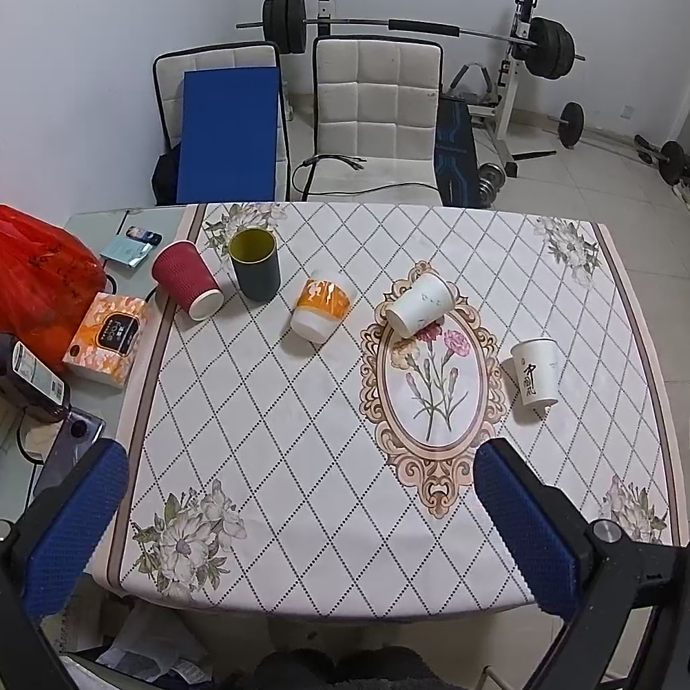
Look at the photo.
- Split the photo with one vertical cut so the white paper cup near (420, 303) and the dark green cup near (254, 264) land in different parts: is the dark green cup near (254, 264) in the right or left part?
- left
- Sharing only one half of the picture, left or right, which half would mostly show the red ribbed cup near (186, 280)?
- left
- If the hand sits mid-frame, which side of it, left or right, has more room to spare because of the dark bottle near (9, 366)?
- right
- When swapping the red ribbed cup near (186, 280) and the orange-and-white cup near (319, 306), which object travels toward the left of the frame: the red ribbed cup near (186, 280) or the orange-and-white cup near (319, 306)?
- the orange-and-white cup
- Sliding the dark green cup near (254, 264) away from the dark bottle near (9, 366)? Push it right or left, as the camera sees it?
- right
